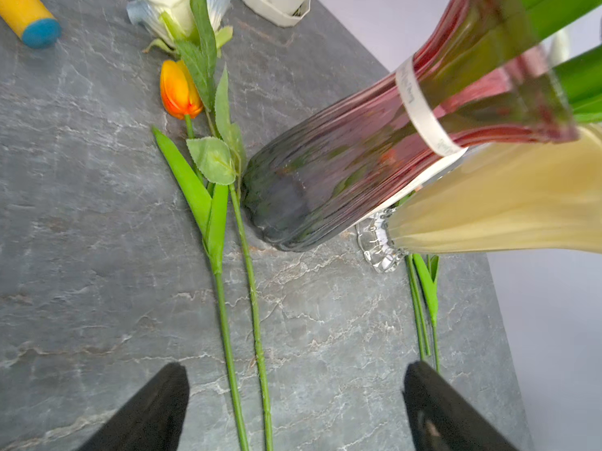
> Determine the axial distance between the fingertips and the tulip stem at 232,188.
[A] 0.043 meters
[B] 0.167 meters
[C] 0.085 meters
B
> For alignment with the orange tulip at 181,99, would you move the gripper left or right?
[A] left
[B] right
A
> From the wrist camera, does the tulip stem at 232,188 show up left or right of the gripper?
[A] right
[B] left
B
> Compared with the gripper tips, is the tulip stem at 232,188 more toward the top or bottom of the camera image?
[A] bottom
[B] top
B
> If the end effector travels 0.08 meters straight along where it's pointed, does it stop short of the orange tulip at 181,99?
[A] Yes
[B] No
A
